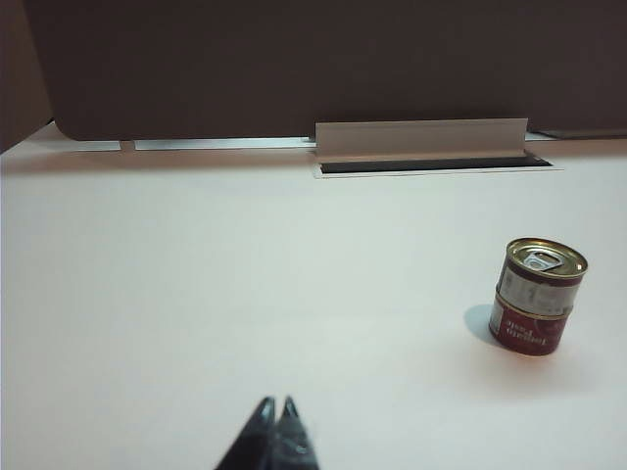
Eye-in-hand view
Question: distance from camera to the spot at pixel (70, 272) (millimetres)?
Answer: 450 mm.

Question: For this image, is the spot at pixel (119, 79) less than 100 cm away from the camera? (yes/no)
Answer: Yes.

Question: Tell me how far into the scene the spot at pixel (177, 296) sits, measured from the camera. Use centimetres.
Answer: 41.4 cm.

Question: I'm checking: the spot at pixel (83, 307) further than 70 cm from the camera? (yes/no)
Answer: No.

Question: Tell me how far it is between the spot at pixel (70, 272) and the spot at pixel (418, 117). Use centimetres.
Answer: 61.3 cm.

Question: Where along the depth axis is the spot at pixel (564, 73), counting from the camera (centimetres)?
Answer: 78.7 cm.

